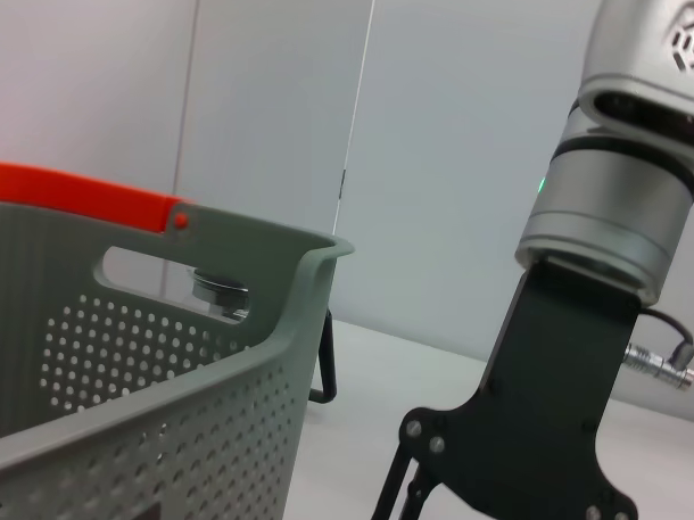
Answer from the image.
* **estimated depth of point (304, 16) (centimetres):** 95
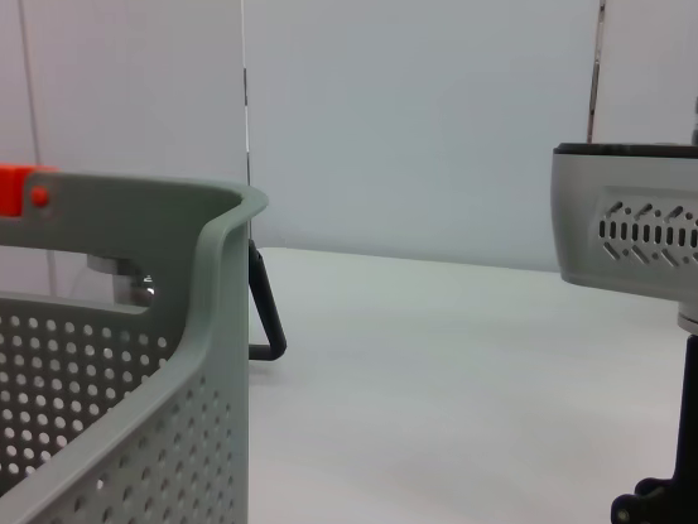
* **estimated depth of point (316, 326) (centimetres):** 68
